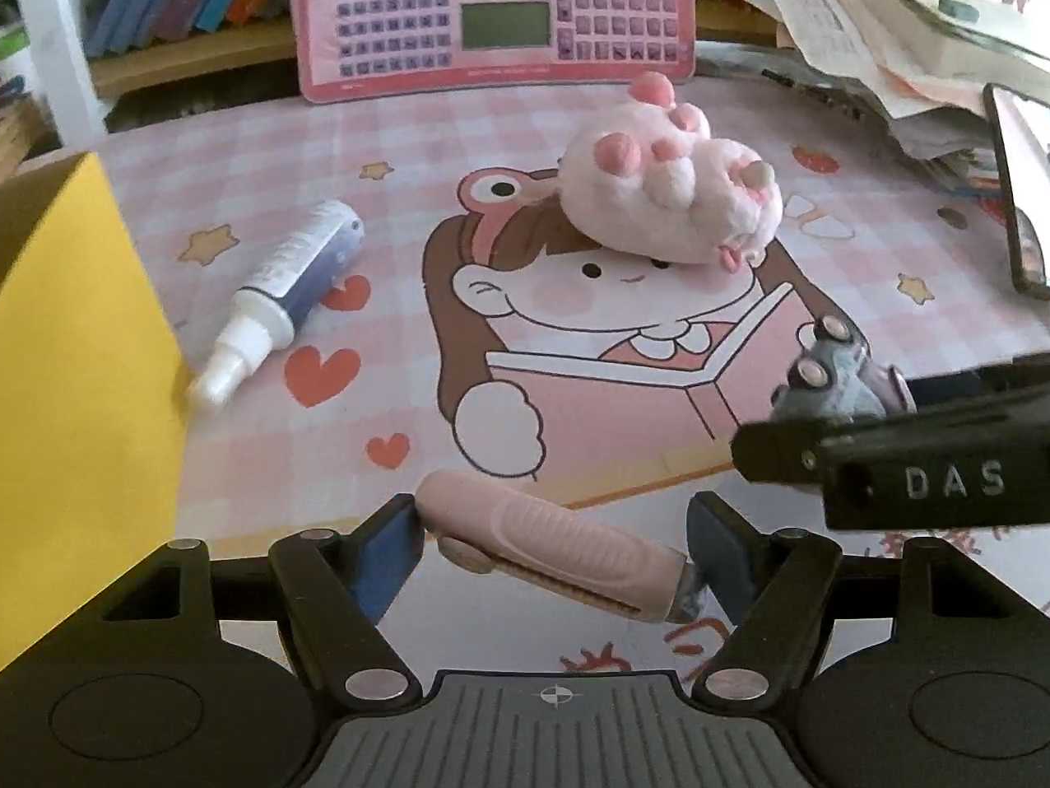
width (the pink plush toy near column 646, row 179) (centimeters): 7.1
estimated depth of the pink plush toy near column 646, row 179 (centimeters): 26.4
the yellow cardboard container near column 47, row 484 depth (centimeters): 11.6
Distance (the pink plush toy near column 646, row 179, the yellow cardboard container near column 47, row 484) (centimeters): 25.3
